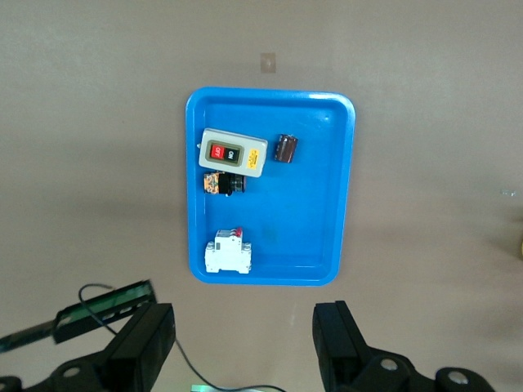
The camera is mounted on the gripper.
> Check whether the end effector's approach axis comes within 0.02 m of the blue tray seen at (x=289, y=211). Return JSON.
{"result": false}
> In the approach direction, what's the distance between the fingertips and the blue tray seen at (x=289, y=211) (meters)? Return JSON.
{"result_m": 0.397}
